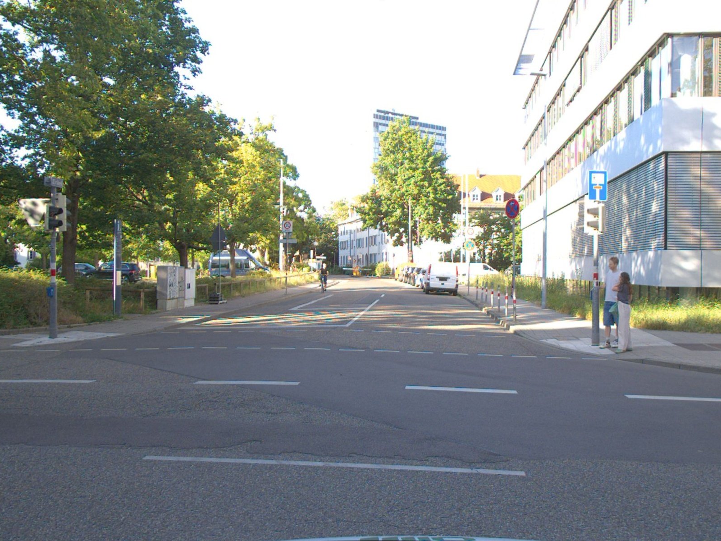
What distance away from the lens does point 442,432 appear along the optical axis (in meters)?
6.95

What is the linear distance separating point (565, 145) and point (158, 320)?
3121 cm

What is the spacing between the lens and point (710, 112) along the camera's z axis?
23.6m

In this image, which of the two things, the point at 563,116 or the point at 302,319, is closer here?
the point at 302,319

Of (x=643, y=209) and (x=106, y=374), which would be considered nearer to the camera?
(x=106, y=374)

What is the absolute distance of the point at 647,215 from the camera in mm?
26570

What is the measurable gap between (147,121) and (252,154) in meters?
17.8

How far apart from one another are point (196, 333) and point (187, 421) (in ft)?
37.4

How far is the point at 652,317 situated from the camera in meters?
18.4

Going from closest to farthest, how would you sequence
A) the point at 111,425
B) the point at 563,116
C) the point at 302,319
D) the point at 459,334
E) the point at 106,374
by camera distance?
the point at 111,425 < the point at 106,374 < the point at 459,334 < the point at 302,319 < the point at 563,116

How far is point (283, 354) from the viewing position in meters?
13.4

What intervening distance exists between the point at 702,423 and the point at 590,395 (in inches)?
73.1

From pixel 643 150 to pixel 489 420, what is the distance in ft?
70.2

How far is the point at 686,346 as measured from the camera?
48.4 ft

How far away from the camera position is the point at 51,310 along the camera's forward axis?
1894 centimetres

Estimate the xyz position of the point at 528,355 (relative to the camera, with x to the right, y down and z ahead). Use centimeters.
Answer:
(324, 155, 1394)

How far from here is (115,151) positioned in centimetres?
2417

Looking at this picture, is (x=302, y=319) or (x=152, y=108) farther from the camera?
(x=152, y=108)

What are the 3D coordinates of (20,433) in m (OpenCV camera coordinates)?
(-3.26, 1.49, 7.08)

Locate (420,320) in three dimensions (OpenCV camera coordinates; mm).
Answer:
(1812, 1438, 21976)

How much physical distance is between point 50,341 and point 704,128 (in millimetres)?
20507

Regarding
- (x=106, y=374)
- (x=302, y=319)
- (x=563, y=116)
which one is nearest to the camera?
(x=106, y=374)

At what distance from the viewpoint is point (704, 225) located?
23.8 meters
